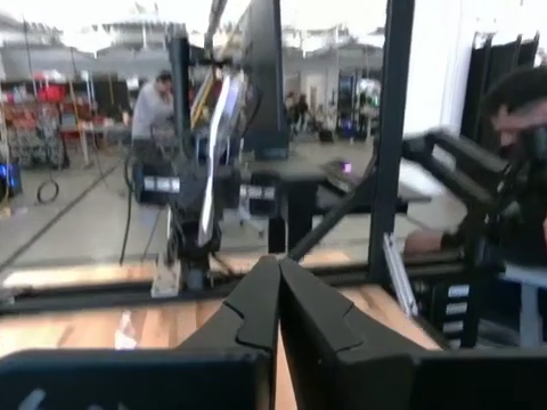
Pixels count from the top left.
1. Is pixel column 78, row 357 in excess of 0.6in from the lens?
yes
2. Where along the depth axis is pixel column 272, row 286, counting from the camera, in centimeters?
8.4cm
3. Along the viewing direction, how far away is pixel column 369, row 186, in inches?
26.7in
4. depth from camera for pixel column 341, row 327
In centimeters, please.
6.6cm
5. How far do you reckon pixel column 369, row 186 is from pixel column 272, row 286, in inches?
24.4in
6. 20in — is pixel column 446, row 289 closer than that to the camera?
no
